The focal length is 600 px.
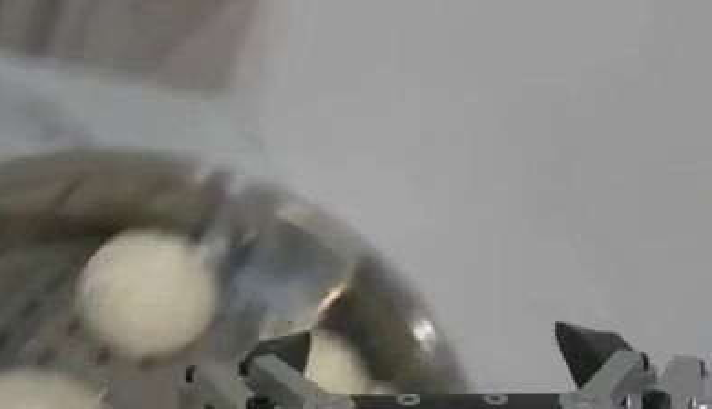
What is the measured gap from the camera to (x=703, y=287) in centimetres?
41.7

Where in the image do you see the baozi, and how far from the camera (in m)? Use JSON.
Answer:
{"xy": [146, 293], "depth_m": 0.351}

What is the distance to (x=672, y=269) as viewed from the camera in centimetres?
43.4

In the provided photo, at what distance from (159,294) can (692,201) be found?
372 mm

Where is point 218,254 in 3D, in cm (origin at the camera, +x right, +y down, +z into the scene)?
(-9.2, 3.4, 41.7)

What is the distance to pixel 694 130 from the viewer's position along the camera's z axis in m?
0.426

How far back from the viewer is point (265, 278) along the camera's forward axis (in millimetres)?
419

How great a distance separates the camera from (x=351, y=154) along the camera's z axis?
0.717m

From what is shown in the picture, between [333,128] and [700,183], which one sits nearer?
[700,183]

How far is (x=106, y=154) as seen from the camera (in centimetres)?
35.5

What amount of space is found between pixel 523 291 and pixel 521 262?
26 mm

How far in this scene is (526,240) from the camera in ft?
1.745

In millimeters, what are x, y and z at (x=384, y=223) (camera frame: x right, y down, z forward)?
(33, 21, 670)

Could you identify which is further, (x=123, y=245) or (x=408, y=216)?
(x=408, y=216)

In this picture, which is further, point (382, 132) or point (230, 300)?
point (382, 132)

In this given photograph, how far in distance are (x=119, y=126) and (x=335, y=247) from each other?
0.443 m

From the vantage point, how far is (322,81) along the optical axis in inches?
30.05

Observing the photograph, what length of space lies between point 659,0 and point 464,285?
305mm
